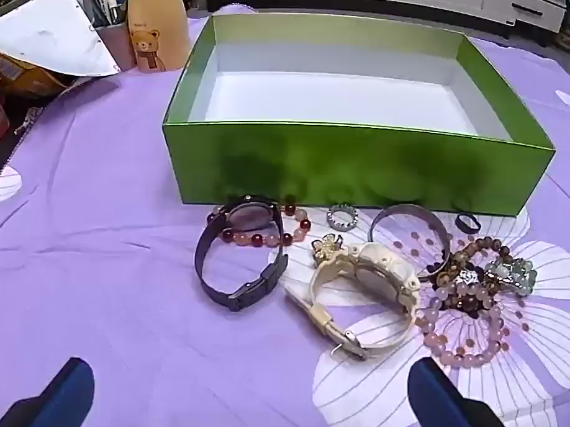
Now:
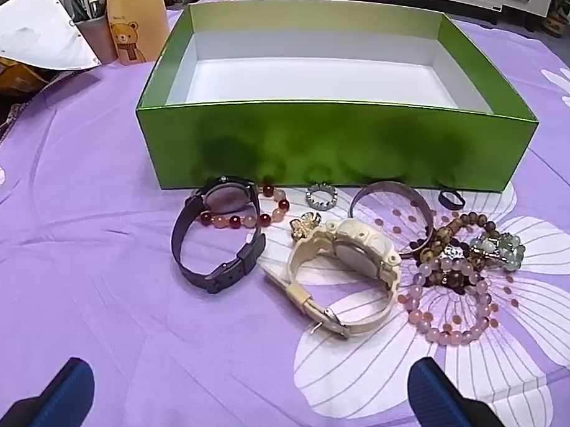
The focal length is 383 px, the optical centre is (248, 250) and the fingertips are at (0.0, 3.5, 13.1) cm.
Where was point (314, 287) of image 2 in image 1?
[334, 307]
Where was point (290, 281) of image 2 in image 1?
[311, 302]
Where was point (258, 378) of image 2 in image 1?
[278, 396]
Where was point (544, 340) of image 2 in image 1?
[553, 364]
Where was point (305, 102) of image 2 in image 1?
[328, 124]
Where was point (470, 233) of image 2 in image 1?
[485, 257]
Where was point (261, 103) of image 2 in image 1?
[285, 124]
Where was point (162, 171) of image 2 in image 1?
[184, 186]
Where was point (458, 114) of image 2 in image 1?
[478, 141]
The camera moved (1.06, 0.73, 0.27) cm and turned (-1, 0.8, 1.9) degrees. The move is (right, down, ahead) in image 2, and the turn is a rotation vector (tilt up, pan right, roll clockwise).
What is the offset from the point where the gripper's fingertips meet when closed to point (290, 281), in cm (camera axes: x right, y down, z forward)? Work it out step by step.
Same point in image 1: (311, 302)
Lens distortion: too large to triangulate
Estimated depth ≈ 22.4 cm
Right of the camera = (x - centre x) · depth / focal length = (290 - 248) · 22.4 / 383 = 2.5 cm
Down from the camera = (y - centre y) · depth / focal length = (281 - 250) · 22.4 / 383 = 1.8 cm
Offset = (right, down, depth) - fingertips = (2.5, 1.8, 22.4) - (0.0, 3.5, 13.1) = (2.5, -1.7, 9.3) cm
Would the fingertips close on that exact spot? no
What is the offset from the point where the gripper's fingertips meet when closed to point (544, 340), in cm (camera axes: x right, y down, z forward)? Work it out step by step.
Same point in image 1: (553, 364)
Lens distortion: too large to triangulate
Estimated depth ≈ 18.8 cm
Right of the camera ≈ 19.2 cm
Down from the camera ≈ 5.8 cm
Offset = (right, down, depth) - fingertips = (19.2, 5.8, 18.8) - (0.0, 3.5, 13.1) = (19.2, 2.3, 5.7) cm
Would the fingertips close on that exact spot? no
